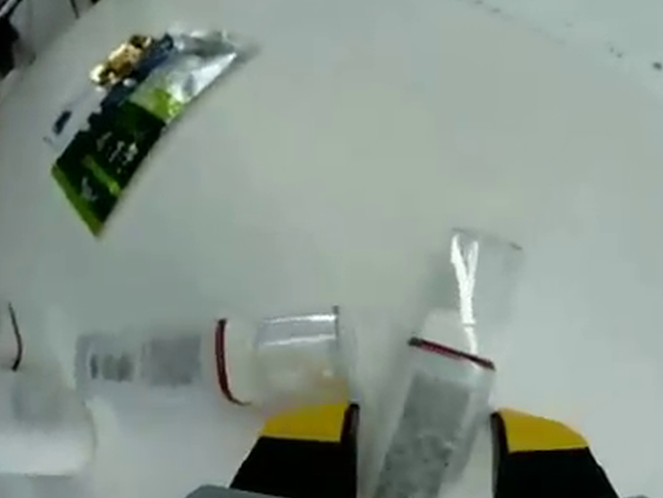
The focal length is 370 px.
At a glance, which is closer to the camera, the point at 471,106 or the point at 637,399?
the point at 637,399

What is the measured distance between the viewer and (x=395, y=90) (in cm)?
18.0

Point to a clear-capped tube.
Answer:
[429, 415]

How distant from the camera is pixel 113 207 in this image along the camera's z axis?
193 millimetres

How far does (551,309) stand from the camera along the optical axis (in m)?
0.122

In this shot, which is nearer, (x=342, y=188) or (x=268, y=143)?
(x=342, y=188)

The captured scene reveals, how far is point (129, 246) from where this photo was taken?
0.590 feet

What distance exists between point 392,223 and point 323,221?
2.9cm

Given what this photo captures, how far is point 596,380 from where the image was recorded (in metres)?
0.107

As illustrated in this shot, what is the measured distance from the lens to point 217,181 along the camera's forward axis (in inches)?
7.12

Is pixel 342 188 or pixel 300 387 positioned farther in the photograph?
pixel 342 188

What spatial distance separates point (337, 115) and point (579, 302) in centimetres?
14.2

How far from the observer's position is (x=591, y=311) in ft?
0.384

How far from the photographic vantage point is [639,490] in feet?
0.274

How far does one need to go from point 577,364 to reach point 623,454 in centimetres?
4.4

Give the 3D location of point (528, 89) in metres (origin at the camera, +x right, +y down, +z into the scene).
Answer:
(0.100, -0.086, 0.165)

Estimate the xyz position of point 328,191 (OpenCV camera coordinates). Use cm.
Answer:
(-0.1, -2.5, 16.4)

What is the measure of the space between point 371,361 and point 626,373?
0.100m
